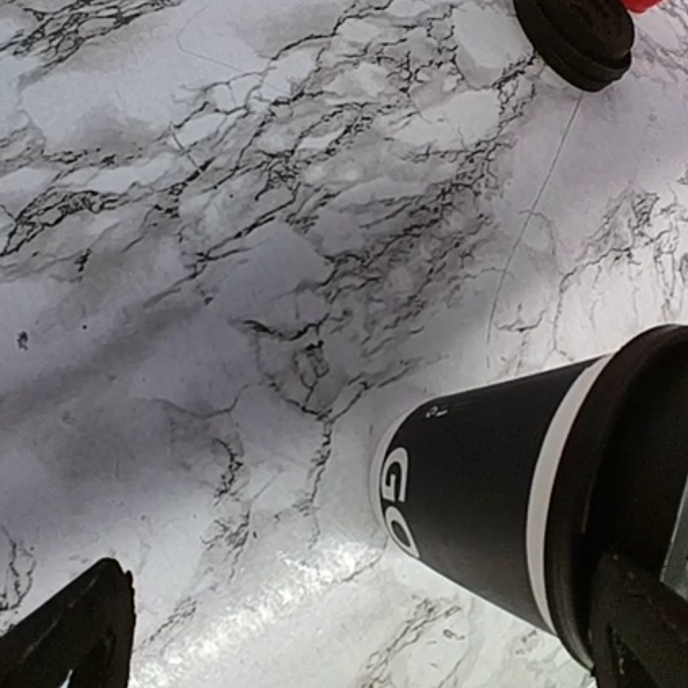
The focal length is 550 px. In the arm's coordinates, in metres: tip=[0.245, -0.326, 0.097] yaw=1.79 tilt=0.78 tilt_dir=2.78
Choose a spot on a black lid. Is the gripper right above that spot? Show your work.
Black lid: pixel (576, 22)
Where the gripper would land: (231, 517)
Error right in the picture ≈ 0.180 m
Error up in the picture ≈ 0.249 m
Picture right, in the arm's axes = (cos(yaw), sin(yaw)) = (cos(1.79), sin(1.79)) = (-0.217, 0.976)
Picture up, in the arm's axes = (-sin(yaw), cos(yaw)) = (-0.976, -0.217)
Move = error right × picture right + error up × picture up = 0.180 × (-0.217, 0.976) + 0.249 × (-0.976, -0.217) = (-0.282, 0.122) m
Target = tip + move = (0.245, -0.326) + (-0.282, 0.122) = (-0.037, -0.204) m
Distance to move = √((-0.282)² + 0.122²) = 0.307 m
Lined up (within 0.02 m)? 0.307 ≥ 0.02, so no
